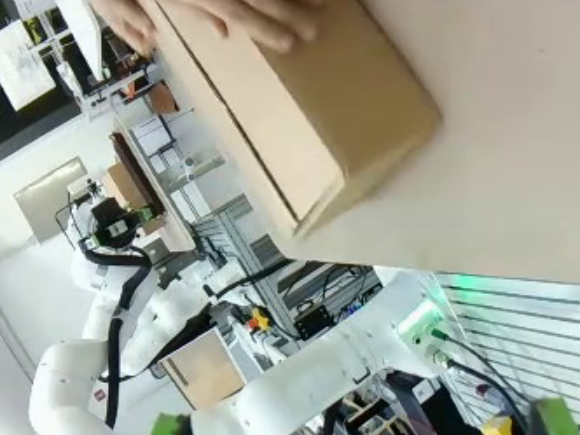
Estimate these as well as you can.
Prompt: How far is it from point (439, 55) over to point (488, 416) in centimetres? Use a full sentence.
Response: Between point (439, 55) and point (488, 416), the distance is 84.7 centimetres.

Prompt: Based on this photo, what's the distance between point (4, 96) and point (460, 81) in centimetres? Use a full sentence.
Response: Going straight from point (4, 96) to point (460, 81) covers 549.9 centimetres.

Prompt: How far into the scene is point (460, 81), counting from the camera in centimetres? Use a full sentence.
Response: Looking through the camera, point (460, 81) is about 45.4 centimetres away.

